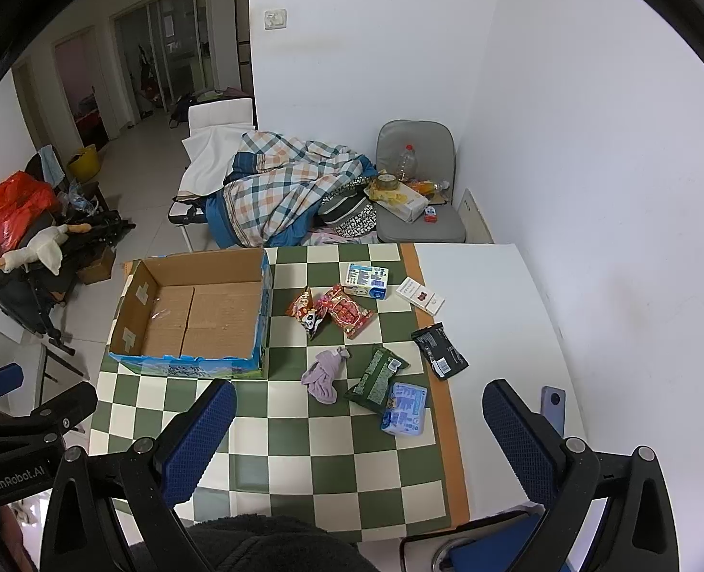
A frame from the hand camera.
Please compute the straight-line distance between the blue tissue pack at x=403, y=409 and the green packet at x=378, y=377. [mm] 75
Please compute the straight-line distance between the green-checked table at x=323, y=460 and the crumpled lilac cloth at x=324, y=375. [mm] 157
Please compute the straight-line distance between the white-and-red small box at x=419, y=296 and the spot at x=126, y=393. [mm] 716
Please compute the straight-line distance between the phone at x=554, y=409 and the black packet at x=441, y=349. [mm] 312
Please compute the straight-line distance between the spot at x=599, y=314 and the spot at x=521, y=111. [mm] 685
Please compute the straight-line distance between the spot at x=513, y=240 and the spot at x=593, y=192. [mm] 394
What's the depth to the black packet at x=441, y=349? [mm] 579
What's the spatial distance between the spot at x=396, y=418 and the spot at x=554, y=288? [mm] 570
